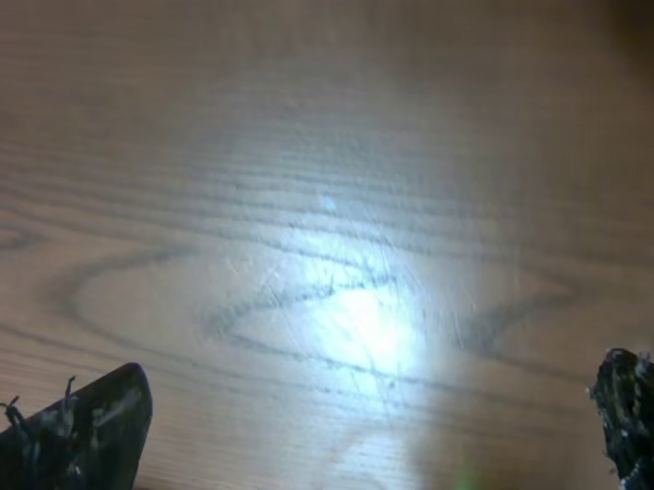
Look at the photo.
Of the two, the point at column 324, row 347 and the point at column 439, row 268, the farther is the point at column 324, row 347.
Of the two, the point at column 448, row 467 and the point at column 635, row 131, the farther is the point at column 448, row 467.
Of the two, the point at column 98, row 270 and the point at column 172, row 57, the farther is the point at column 98, row 270.
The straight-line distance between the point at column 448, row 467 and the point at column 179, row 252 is 199 mm.
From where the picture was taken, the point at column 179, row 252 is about 236 mm away.
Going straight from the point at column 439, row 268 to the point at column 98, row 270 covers 184 mm.
